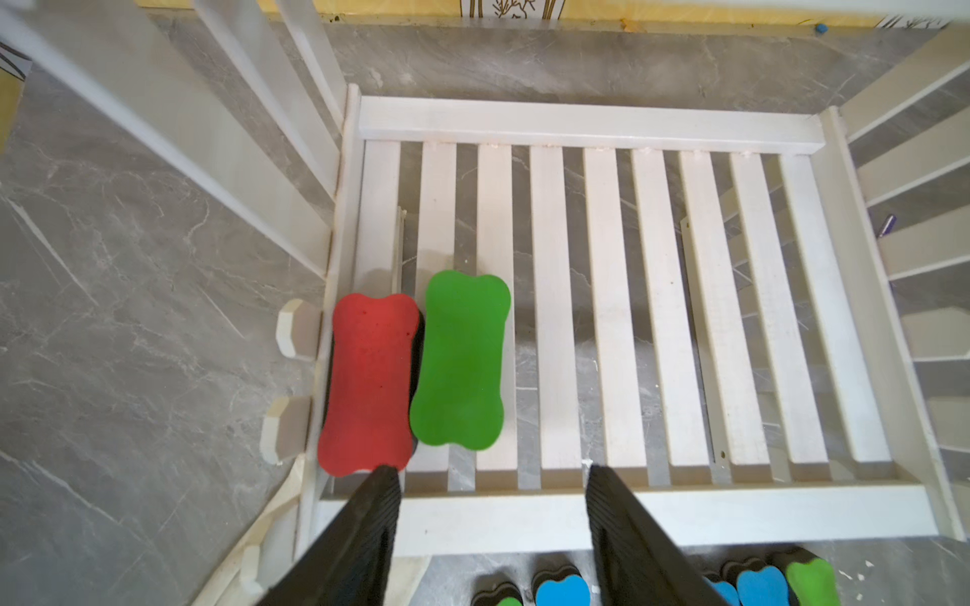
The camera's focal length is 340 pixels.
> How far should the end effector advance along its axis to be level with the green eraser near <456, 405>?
Approx. 4 centimetres.
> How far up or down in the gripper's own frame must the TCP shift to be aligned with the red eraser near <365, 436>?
You'd move 2 centimetres down.
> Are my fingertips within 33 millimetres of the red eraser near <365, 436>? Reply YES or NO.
NO
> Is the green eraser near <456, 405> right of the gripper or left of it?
Hmm, left.
